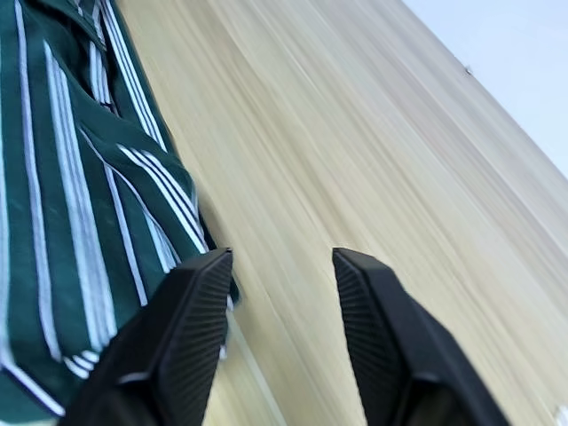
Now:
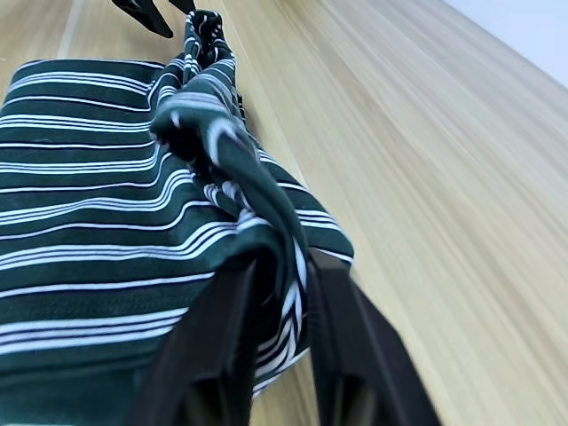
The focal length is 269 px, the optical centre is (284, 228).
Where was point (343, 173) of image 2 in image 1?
[181, 96]
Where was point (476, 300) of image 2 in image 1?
[293, 199]
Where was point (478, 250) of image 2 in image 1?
[303, 162]
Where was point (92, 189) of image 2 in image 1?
out of view
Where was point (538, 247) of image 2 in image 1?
[355, 158]
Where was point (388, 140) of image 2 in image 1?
[234, 64]
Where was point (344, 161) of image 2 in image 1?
[183, 84]
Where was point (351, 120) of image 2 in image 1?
[195, 41]
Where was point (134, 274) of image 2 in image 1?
out of view
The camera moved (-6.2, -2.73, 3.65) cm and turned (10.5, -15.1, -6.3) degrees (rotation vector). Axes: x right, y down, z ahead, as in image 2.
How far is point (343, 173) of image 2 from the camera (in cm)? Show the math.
Match in image 1: (181, 96)
Lens distortion: small
Without the rotation = (181, 96) rotated by (-10.5, 15.1, 6.3) degrees = (271, 153)
Disparity in x = 271 - 343 = -72 px
Pixels from centre = 271 - 284 = -13 px
Depth = (focal length * move right - pixels from centre * move ahead) / disparity = (269 * (-6.2) - (-13) * 3.65) / (-72) = (-1667.8 - (-47.45)) / (-72) = -1620.35 / (-72) = 22.5 cm
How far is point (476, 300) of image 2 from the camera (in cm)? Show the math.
Match in image 1: (293, 199)
Lens distortion: small
Without the rotation = (293, 199) rotated by (-10.5, 15.1, 6.3) degrees = (367, 254)
Disparity in x = 367 - 476 = -109 px
Pixels from centre = 367 - 284 = 83 px
Depth = (focal length * move right - pixels from centre * move ahead) / disparity = (269 * (-6.2) - 83 * 3.65) / (-109) = (-1667.8 - 302.95) / (-109) = -1970.75 / (-109) = 18.1 cm
